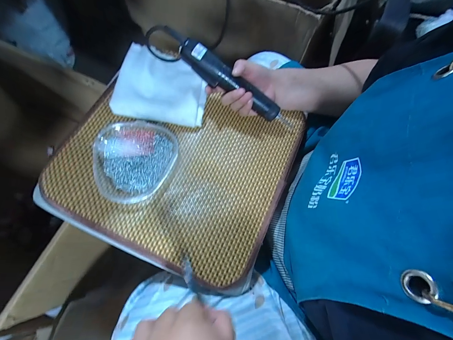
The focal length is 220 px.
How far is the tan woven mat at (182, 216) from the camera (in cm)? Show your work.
Opposite edges: (55, 151), (266, 230)
Actual size across the line of sight: about 40.6 cm
Size in pixels = sqrt((266 - 55)^2 + (230 - 151)^2) = 225 px
Depth = focal length * actual size / size in pixels = 220 * 40.6 / 225 = 39.7 cm
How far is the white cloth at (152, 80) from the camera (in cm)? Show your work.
Opposite edges: (116, 79), (207, 97)
Actual size across the line of sight: about 17.5 cm
Size in pixels = sqrt((207 - 116)^2 + (97 - 79)^2) = 93 px
Depth = focal length * actual size / size in pixels = 220 * 17.5 / 93 = 41.4 cm
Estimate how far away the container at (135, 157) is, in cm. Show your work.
Opposite edges: (92, 154), (178, 154)
Actual size across the line of sight: about 15.4 cm
Size in pixels = 178 - 92 = 86 px
Depth = focal length * actual size / size in pixels = 220 * 15.4 / 86 = 39.4 cm
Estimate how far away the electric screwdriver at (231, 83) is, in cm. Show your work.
Opposite edges: (183, 42), (289, 127)
Actual size across the line of sight: about 24.0 cm
Size in pixels = sqrt((289 - 183)^2 + (127 - 42)^2) = 136 px
Depth = focal length * actual size / size in pixels = 220 * 24.0 / 136 = 38.8 cm
